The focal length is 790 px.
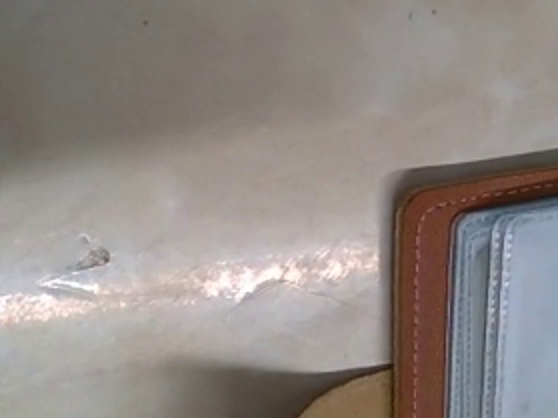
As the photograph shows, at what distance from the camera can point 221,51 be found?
0.445ft

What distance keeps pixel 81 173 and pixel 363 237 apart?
0.057 metres

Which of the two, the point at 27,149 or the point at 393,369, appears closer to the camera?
the point at 27,149

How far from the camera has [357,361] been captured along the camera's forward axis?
0.167m

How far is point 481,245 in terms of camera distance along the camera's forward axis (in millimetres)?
158

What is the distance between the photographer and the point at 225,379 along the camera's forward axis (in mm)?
159

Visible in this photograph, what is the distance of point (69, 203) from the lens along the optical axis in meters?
0.136

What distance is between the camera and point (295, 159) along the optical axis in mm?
147

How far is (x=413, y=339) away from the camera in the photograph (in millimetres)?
164

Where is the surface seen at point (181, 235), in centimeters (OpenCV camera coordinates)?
(-1.8, 0.5, 14.5)

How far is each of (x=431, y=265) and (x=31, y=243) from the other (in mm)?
77

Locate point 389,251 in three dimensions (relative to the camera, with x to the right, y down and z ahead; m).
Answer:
(0.022, 0.009, 0.161)

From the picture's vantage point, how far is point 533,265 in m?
0.161

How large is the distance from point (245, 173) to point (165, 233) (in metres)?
0.018

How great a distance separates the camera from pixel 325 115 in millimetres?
146

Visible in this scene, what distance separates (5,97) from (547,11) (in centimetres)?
10.2

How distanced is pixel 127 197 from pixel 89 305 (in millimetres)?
22

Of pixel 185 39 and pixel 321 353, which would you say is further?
pixel 321 353

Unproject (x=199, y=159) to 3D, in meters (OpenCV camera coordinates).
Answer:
(-0.014, -0.009, 0.141)

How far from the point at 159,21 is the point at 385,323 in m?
0.078
